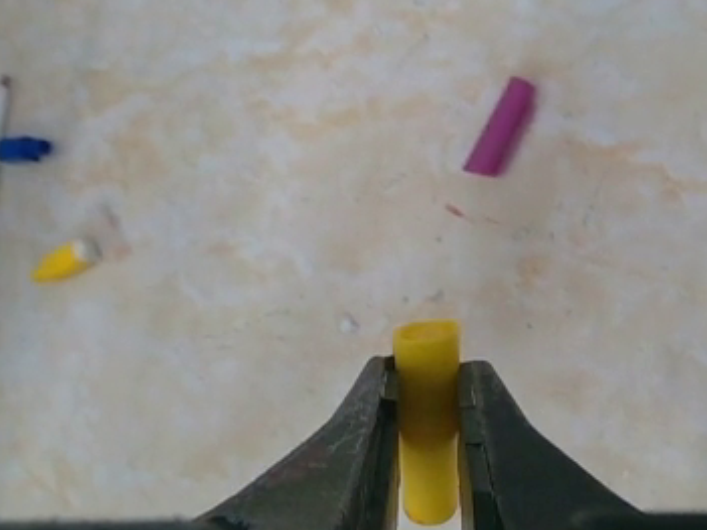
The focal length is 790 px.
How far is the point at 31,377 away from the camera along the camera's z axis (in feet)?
1.46

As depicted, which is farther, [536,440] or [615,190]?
[615,190]

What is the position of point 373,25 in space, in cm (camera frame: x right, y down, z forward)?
(1.0, -10.6, 35.3)

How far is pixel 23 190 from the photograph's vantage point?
0.46 metres

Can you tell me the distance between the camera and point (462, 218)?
31.9cm

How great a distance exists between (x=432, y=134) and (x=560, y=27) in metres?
0.07

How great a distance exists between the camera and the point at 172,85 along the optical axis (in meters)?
0.41

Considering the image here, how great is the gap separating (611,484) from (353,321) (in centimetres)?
12.6

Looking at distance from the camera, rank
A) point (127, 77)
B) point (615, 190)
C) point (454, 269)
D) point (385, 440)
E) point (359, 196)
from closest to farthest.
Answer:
point (385, 440) < point (615, 190) < point (454, 269) < point (359, 196) < point (127, 77)

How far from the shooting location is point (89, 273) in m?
0.43

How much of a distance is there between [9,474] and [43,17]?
254 millimetres

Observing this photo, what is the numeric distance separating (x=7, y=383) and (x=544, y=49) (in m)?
0.34

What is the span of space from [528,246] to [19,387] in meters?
0.29

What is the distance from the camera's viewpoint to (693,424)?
0.26 m

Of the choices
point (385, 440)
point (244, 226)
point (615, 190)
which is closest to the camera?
point (385, 440)

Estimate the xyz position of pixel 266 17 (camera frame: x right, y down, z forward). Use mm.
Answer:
(-40, -118, 386)

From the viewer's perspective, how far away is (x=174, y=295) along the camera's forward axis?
1.299ft

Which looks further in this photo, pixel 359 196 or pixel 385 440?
pixel 359 196

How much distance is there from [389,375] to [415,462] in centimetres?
1.8

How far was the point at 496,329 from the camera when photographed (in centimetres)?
30.5

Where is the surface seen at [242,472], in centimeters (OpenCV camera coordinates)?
(-4.9, 9.3, 36.2)

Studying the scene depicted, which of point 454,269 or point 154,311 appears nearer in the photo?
point 454,269

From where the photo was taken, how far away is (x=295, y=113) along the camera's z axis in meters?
0.37
